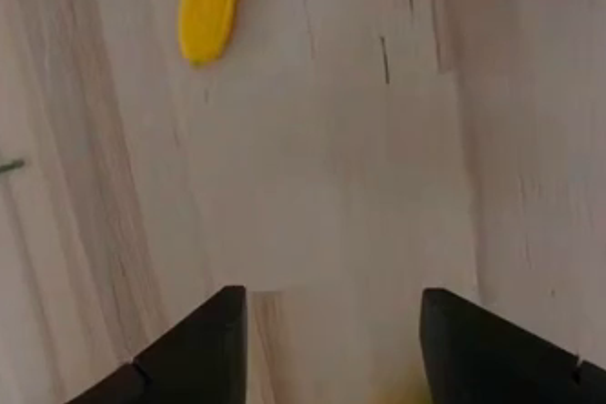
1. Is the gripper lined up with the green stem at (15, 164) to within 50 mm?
No.
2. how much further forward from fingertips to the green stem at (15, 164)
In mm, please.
113
